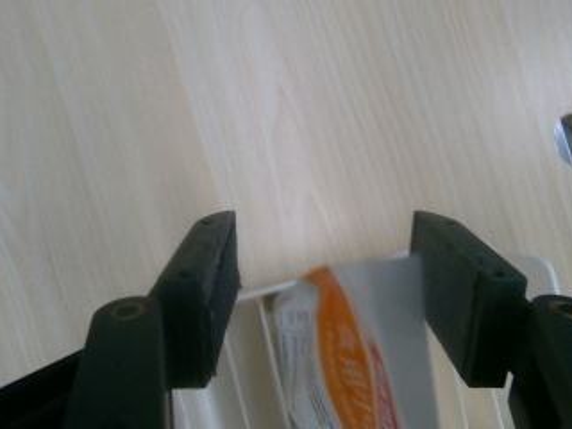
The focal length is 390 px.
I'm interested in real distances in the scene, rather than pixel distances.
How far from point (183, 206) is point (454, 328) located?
22.6 centimetres

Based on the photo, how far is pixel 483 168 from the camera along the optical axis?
1.068 feet

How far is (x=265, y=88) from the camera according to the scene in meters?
0.293

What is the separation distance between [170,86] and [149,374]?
0.262 m

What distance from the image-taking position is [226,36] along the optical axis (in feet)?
0.950

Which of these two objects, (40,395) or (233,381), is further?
(233,381)

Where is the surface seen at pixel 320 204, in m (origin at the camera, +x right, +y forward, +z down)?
(0.027, 0.296, -0.007)

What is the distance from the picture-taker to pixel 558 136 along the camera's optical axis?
34.3 cm

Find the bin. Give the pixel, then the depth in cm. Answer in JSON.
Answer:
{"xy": [256, 295], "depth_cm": 27.0}

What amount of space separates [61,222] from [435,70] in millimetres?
308

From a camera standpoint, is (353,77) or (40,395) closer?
(40,395)

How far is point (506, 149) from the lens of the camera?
331 millimetres

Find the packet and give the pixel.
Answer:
(331,358)

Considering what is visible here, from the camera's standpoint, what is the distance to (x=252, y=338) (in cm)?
27.3

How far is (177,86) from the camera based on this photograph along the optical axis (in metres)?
0.281

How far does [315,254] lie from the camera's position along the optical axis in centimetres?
29.4

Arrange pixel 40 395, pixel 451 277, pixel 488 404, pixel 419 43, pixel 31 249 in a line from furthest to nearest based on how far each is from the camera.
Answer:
pixel 419 43
pixel 488 404
pixel 31 249
pixel 451 277
pixel 40 395

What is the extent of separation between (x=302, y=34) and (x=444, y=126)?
137mm

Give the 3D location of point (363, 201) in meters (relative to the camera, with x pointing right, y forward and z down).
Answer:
(0.061, 0.303, -0.010)
